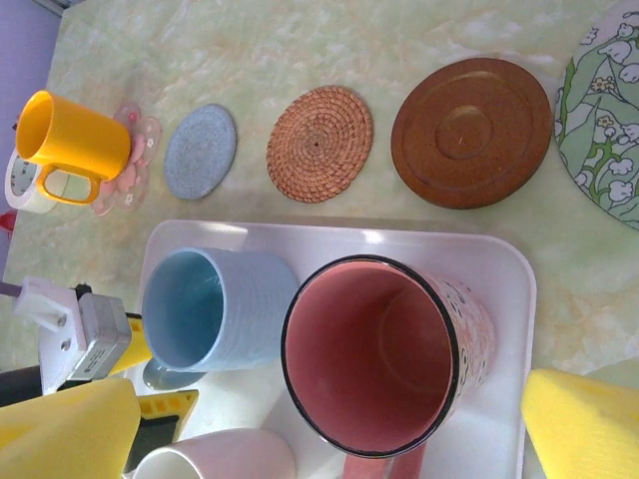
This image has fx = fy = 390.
Input: From the camera, how far is the spot at (381, 90), in cm? Leave out the unit.
Output: 32.6
Input: In this picture, how far from the camera is the spot at (552, 184), in cm? Leave out the unit.
Output: 25.1
Input: Give the 3D distance separating the spot at (552, 184) and the spot at (489, 373). Report lengths in cm. Leave out the unit.
Output: 13.0
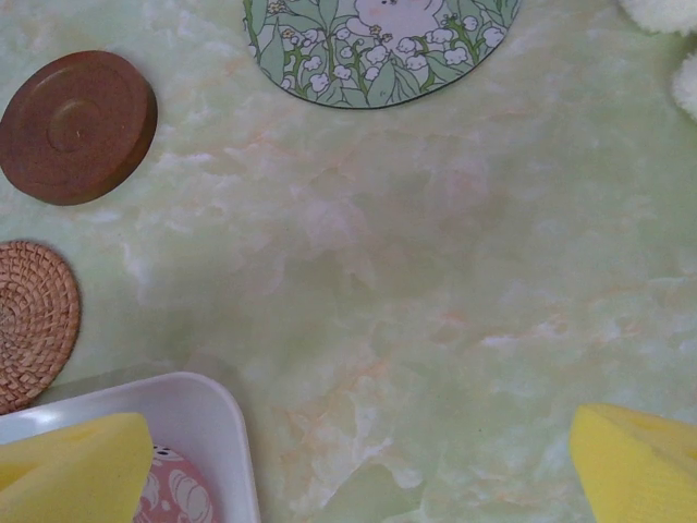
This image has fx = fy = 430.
Input: From the camera, how far is the spot at (280, 483), in cm? Leave out the unit.
Output: 20.6
Input: In this picture, how far from the camera is the spot at (28, 232), in cm? Leave out the unit.
Output: 27.0
Input: Give the 3D distance separating the spot at (28, 232) and the spot at (280, 483). Report lengths in cm. Leave out the unit.
Output: 22.4
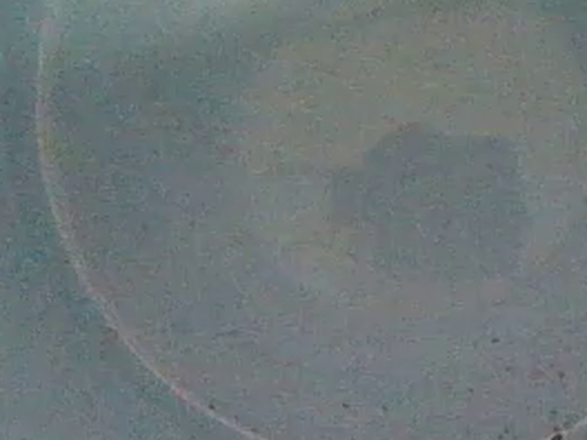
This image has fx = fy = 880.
Input: From the camera, how far is the spot at (301, 218), in cm? Leave out the unit.
Output: 14.3
Input: In this picture, how far from the camera is the spot at (494, 403), in cm? Leave out the unit.
Output: 13.4
Input: Give the 3D distance separating the spot at (390, 418) and the spot at (90, 181). Report lengths in cm. Leave out the unit.
Output: 6.2
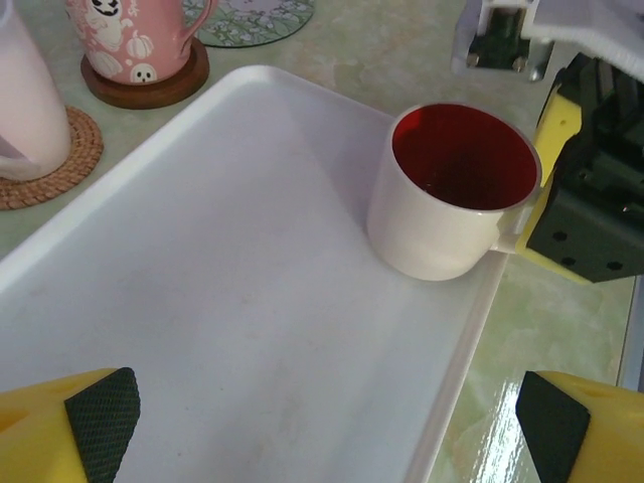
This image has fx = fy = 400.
Input: From the camera, how far is the spot at (95, 17), in cm? Leave out the unit.
Output: 28.3
Input: In this picture, how far from the camera is the spot at (207, 200), in cm? Leave out the unit.
Output: 28.5
Input: Give the 3D distance separating the spot at (596, 278) and the spot at (250, 160). Report lengths in cm. Leave out the unit.
Output: 23.7
